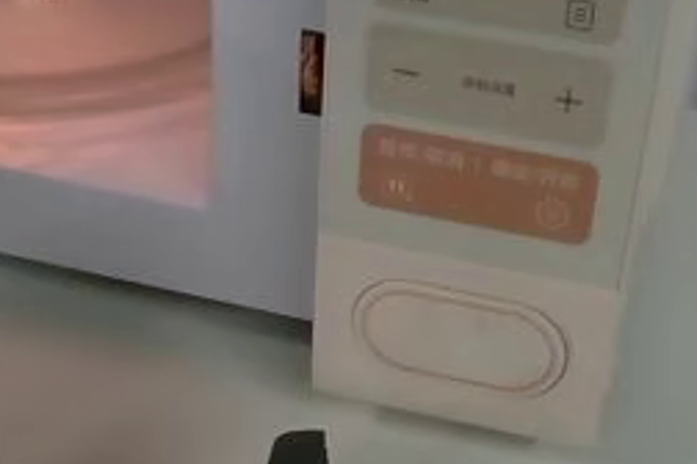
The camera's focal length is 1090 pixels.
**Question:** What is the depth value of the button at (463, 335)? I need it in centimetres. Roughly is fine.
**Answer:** Looks like 29cm.

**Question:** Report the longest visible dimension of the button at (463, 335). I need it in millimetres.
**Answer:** close to 56mm

